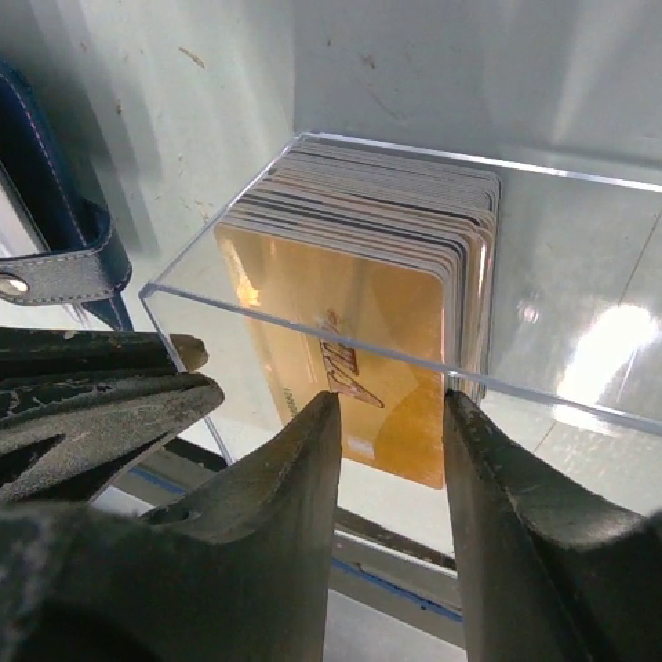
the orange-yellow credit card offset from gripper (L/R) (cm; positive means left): +1
